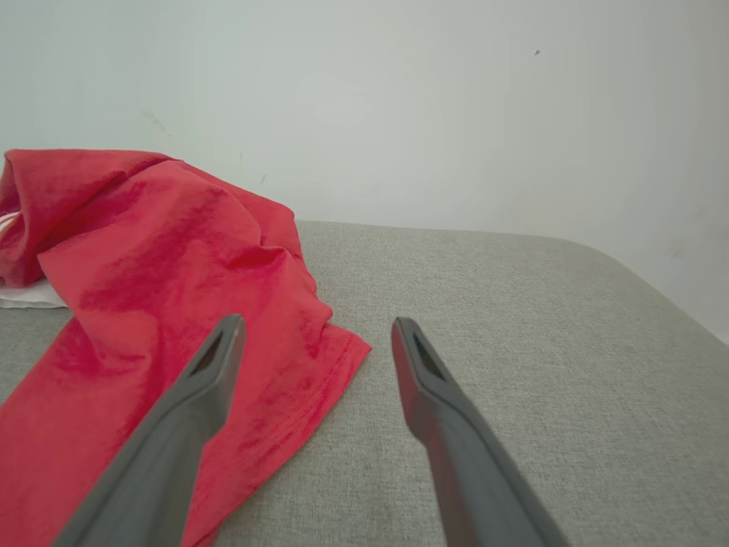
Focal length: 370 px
### how far between pixel (30, 115) and pixel (287, 313)
(in inches) Return JSON.
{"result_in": 24.8}

### Please report the distance between the lens and pixel (120, 20). (in inches) Return JSON.
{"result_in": 19.1}

### Pixel (590, 402) closer than pixel (30, 115)? Return JSON.
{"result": true}

### what is distance of pixel (495, 422) to the camera
(in inches) Return JSON.
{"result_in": 7.8}

